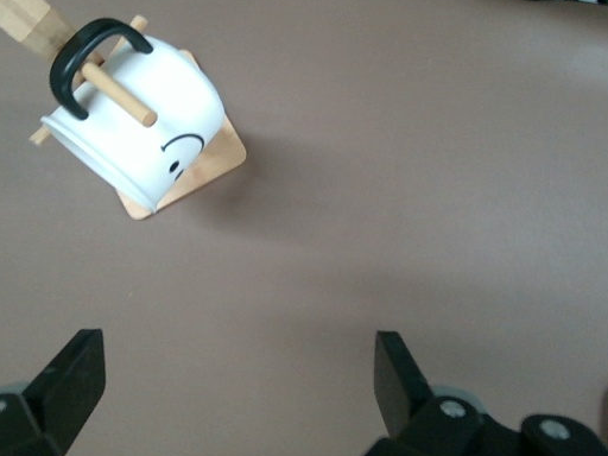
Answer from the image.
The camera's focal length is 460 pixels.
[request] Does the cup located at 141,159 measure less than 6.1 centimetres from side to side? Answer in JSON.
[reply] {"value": false}
